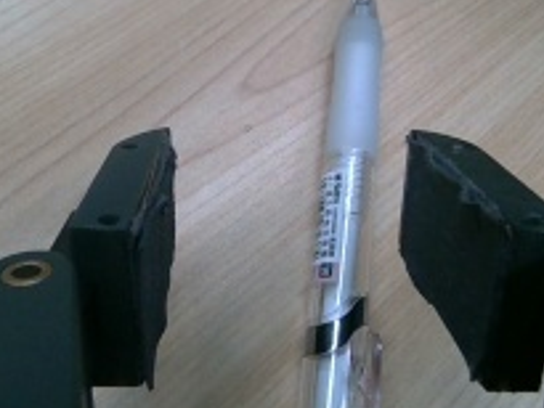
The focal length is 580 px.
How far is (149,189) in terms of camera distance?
0.259 feet

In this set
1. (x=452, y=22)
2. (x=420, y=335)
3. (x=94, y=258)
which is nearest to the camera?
(x=94, y=258)

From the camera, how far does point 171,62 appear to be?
0.140 metres

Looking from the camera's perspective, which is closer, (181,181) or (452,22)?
(181,181)

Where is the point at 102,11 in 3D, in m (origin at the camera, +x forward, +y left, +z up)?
(0.144, 0.044, 0.050)

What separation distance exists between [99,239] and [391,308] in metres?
0.072

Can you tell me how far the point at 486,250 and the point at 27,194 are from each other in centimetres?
9.3

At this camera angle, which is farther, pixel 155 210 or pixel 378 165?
pixel 378 165

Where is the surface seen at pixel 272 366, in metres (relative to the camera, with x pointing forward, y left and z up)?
(0.115, 0.000, -0.032)

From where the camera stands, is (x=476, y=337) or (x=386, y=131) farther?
(x=386, y=131)

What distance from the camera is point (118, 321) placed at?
7.3 centimetres

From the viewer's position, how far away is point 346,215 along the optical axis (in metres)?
0.120

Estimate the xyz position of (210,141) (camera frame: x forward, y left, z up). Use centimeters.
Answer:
(13.3, 1.4, 1.5)

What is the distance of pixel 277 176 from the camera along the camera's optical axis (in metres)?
0.131

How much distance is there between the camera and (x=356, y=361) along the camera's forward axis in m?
0.110

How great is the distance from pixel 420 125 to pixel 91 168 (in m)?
0.079

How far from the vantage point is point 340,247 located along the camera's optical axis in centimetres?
11.7

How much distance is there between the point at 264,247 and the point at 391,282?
2.8 centimetres

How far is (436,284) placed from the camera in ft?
0.298

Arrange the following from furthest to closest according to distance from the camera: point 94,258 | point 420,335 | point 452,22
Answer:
point 452,22 > point 420,335 > point 94,258

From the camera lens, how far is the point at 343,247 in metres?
0.117

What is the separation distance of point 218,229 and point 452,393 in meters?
0.057

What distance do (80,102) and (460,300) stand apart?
9.5cm
